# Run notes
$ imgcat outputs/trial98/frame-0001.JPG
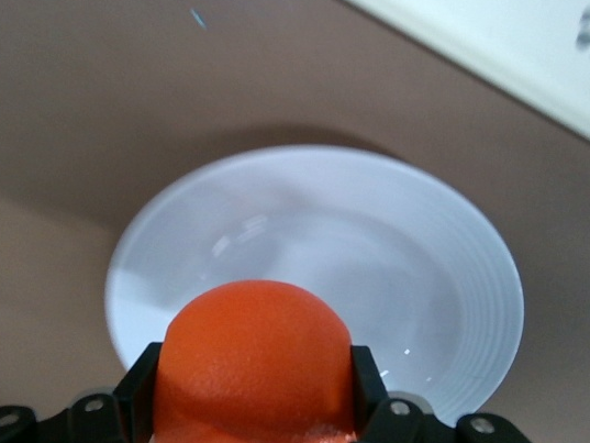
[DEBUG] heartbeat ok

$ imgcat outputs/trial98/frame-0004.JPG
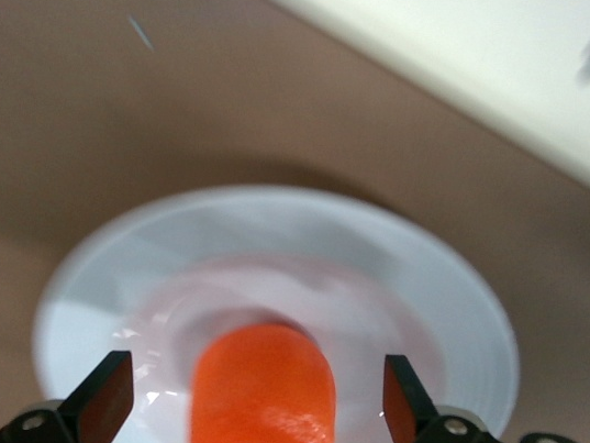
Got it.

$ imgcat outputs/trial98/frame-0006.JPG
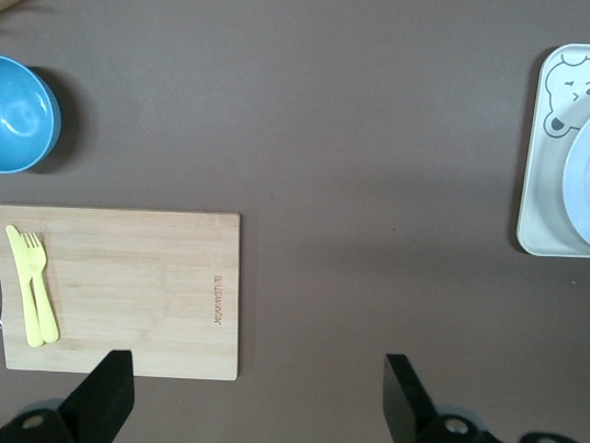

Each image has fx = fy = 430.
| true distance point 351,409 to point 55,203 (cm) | 50.4 |
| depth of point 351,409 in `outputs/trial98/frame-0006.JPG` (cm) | 62.5 |
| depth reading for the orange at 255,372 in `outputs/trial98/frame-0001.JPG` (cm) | 11.9 |
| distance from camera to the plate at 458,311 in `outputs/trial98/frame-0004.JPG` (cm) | 18.9 |
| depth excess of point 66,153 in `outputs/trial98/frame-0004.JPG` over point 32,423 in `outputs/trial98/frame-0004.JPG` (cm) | 7.8 |
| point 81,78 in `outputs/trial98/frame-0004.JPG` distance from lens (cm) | 16.5 |
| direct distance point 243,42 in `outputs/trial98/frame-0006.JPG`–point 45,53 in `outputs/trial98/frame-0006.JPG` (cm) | 24.8 |
